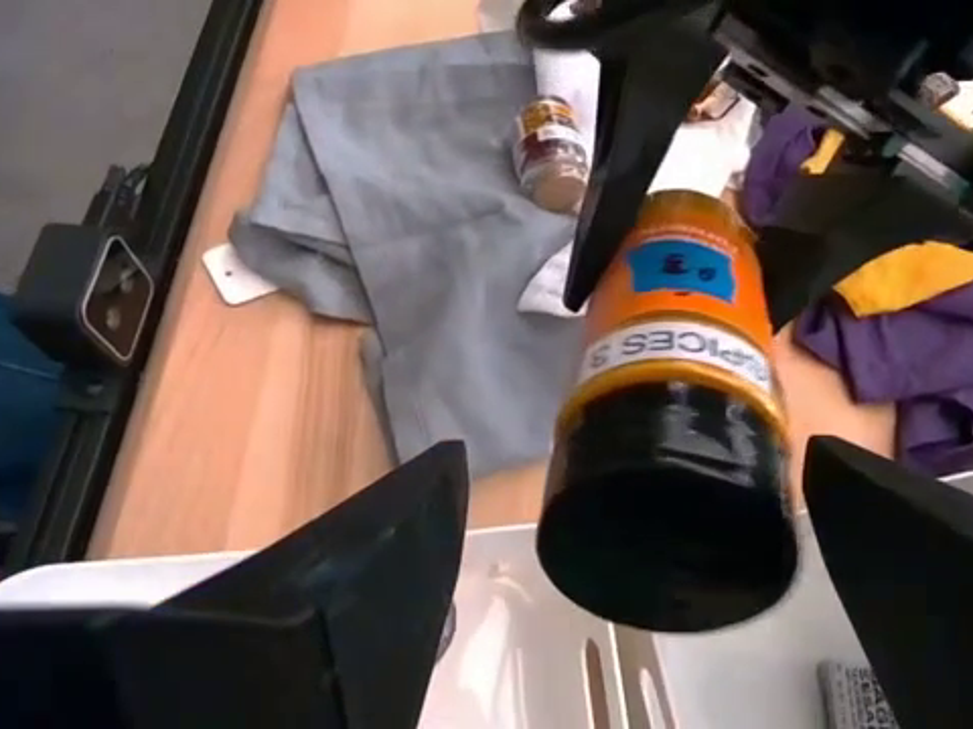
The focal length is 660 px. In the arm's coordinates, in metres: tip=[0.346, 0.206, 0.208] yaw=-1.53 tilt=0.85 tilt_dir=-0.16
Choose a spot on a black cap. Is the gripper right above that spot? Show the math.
Black cap: at (671, 515)
Going straight down, the gripper lands at: (626, 474)
Error right in the picture ≈ 0.007 m
Error up in the picture ≈ -0.007 m
Picture right, in the arm's axes = (cos(yaw), sin(yaw)) = (cos(-1.53), sin(-1.53)) = (0.041, -0.999)
Picture up, in the arm's axes = (-sin(yaw), cos(yaw)) = (0.999, 0.041)
Move = error right × picture right + error up × picture up = 0.007 × (0.041, -0.999) + (-0.007) × (0.999, 0.041) = (-0.007, -0.007) m
Goal = tip + move = (0.346, 0.206) + (-0.007, -0.007) = (0.339, 0.199) m
Distance to move = √((-0.007)² + (-0.007)²) = 0.010 m
Lined up (within 0.02 m)? 0.010 < 0.02, so yes
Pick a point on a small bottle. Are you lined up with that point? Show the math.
Small bottle: at (552, 154)
Going straight down, the gripper lands at: (626, 474)
Error right in the picture ≈ 0.020 m, after correcting for the viewing angle (in raw pixels, the point is left of the landing spot)
Error up in the picture ≈ 0.234 m
Picture right, in the arm's axes = (cos(yaw), sin(yaw)) = (cos(-1.53), sin(-1.53)) = (0.041, -0.999)
Picture up, in the arm's axes = (-sin(yaw), cos(yaw)) = (0.999, 0.041)
Move = error right × picture right + error up × picture up = 0.020 × (0.041, -0.999) + 0.234 × (0.999, 0.041) = (0.235, -0.010) m
Goal = tip + move = (0.346, 0.206) + (0.235, -0.010) = (0.581, 0.196) m
Distance to move = √(0.235² + (-0.010)²) = 0.235 m
Lined up (within 0.02 m)? 0.235 ≥ 0.02, so no
